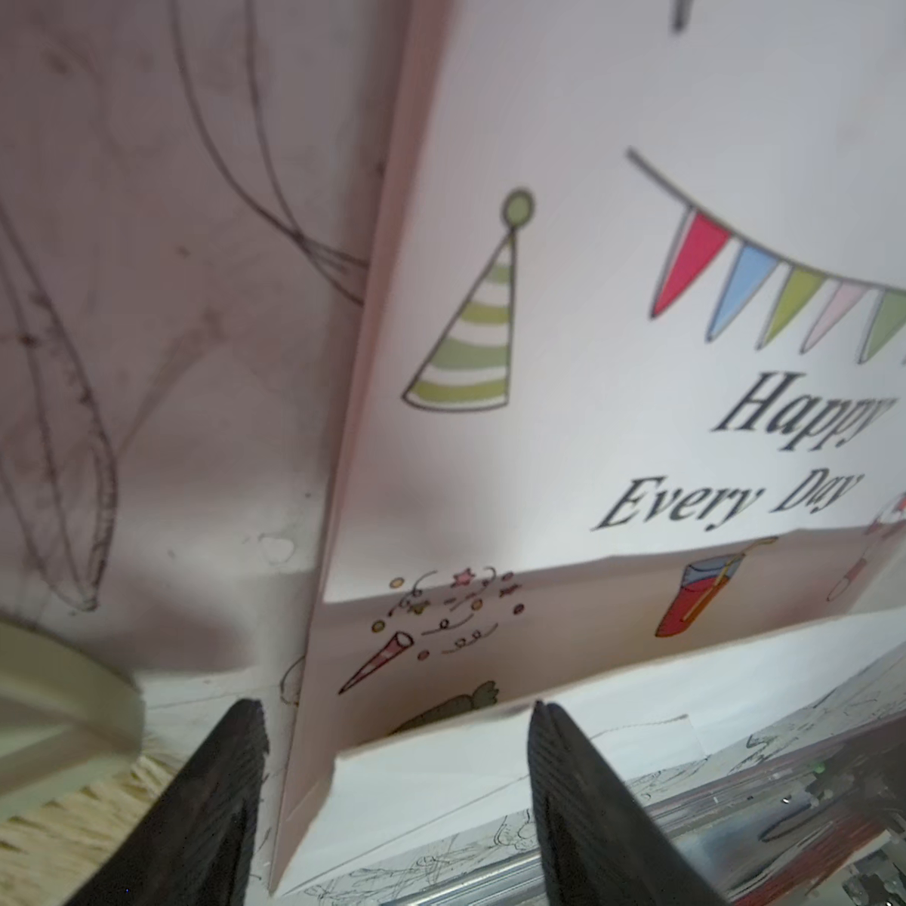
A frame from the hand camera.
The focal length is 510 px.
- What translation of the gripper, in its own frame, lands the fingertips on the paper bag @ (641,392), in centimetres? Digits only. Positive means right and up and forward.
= [+4.0, +5.7, +1.8]
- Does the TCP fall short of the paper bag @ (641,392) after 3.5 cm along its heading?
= No.
